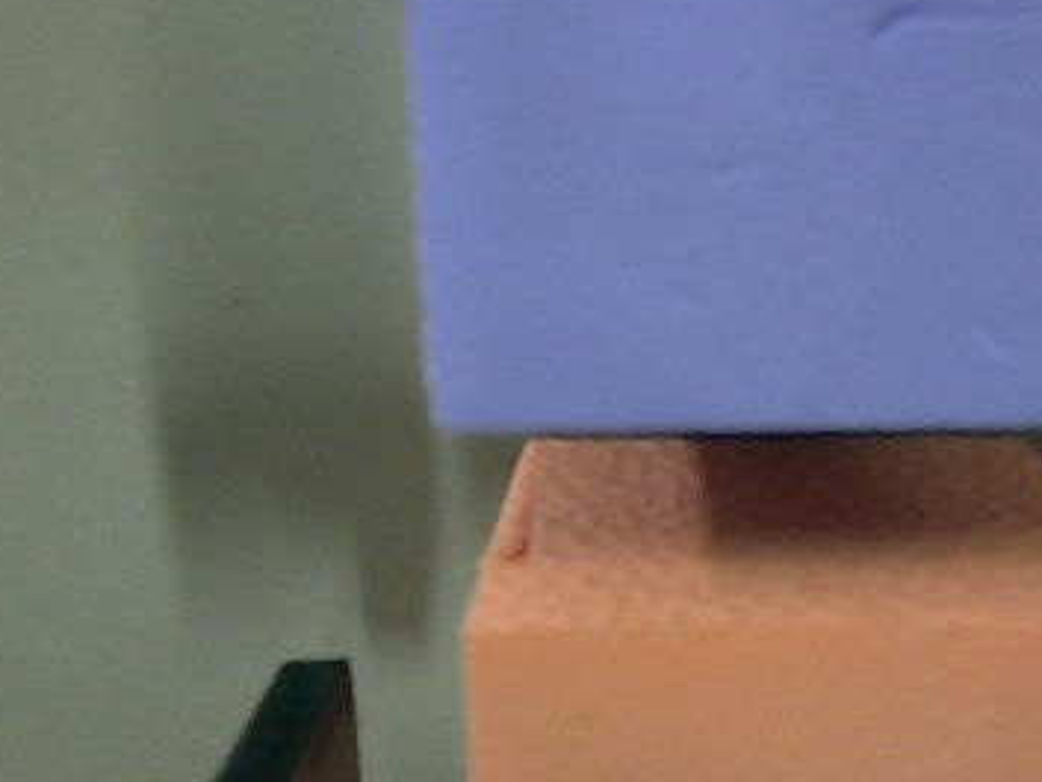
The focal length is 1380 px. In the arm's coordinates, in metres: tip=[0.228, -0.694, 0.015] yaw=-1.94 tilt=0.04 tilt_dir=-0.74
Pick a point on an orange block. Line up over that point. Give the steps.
Orange block: at (819, 768)
Going straight down, the gripper lands at: (764, 687)
Error right in the picture: about 0.001 m
Error up in the picture: about 0.013 m (measured parallel to the ground, though from here the point appears below the landing spot)
Picture right, in the arm's axes = (cos(yaw), sin(yaw)) = (cos(-1.94), sin(-1.94)) = (-0.361, -0.933)
Picture up, in the arm's axes = (-sin(yaw), cos(yaw)) = (0.933, -0.361)
Move = error right * picture right + error up * picture up = 0.001 * (-0.361, -0.933) + 0.013 * (0.933, -0.361) = (0.012, -0.006) m
Target = tip + move = (0.228, -0.694) + (0.012, -0.006) = (0.240, -0.700) m
Distance to move = sqrt(0.012^2 + (-0.006)^2) = 0.013 m
Lined up already (within 0.02 m)? 0.013 < 0.02, so yes
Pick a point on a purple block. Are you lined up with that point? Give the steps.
Purple block: at (833, 33)
Going straight down, the gripper lands at: (764, 687)
Error right in the picture: about 0.003 m
Error up in the picture: about 0.071 m
Picture right, in the arm's axes = (cos(yaw), sin(yaw)) = (cos(-1.94), sin(-1.94)) = (-0.361, -0.933)
Picture up, in the arm's axes = (-sin(yaw), cos(yaw)) = (0.933, -0.361)
Move = error right * picture right + error up * picture up = 0.003 * (-0.361, -0.933) + 0.071 * (0.933, -0.361) = (0.065, -0.028) m
Target = tip + move = (0.228, -0.694) + (0.065, -0.028) = (0.293, -0.722) m
Distance to move = sqrt(0.065^2 + (-0.028)^2) = 0.071 m
Lined up (within 0.02 m)? 0.071 >= 0.02, so no
